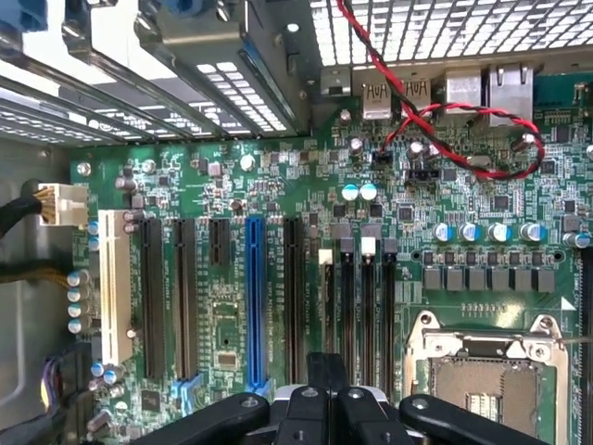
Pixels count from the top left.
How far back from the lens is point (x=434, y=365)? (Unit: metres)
0.186
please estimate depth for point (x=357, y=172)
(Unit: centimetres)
19.2
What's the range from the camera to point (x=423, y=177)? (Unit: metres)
0.180
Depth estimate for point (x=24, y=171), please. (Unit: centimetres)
19.8
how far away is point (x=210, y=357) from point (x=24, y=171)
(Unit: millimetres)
146
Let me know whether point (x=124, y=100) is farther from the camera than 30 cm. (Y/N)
N.
